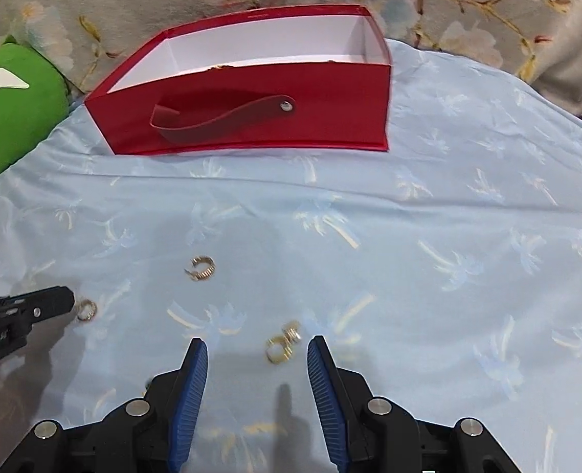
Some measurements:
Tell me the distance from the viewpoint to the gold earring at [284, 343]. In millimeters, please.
Its depth is about 173 millimeters.
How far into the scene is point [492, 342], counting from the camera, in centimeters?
16.2 centimeters, roughly.
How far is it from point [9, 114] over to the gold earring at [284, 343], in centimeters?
64.5 centimeters
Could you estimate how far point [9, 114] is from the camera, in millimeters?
I'd say 393 millimeters.
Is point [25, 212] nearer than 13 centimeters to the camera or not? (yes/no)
no
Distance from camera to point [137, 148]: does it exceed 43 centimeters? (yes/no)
no
